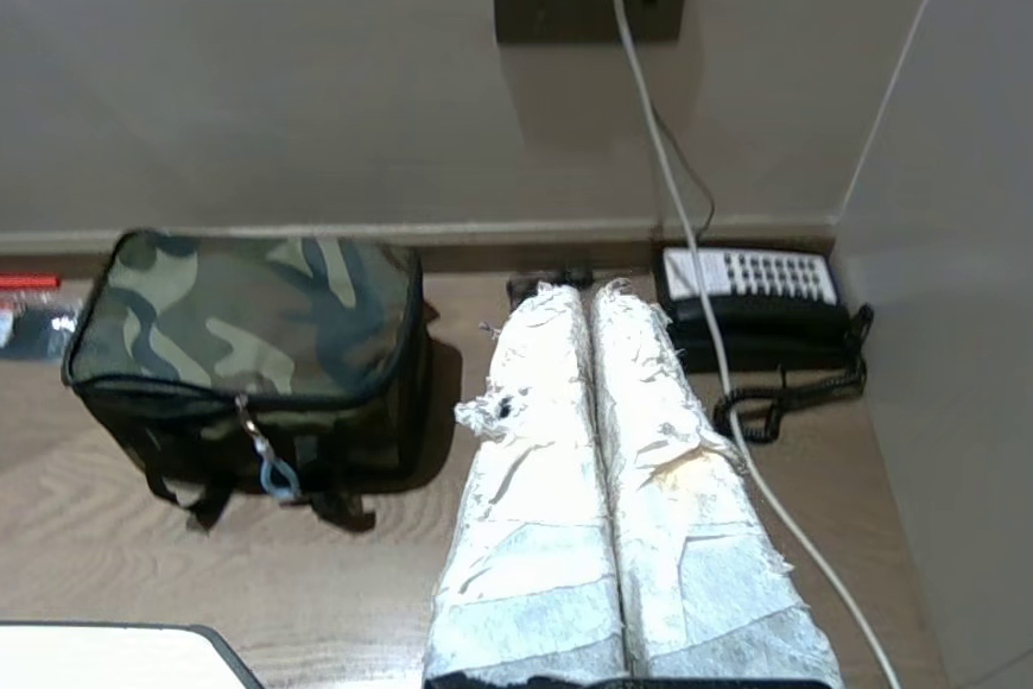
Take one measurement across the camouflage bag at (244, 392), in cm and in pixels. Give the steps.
True size ≈ 26.3 cm
Edges: (240, 489), (251, 239)
Size in the image = √((251 - 240)² + (489 - 239)²) = 250 px
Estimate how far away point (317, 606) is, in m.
0.74
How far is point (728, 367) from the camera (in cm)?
87.4
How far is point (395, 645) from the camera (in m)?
0.72
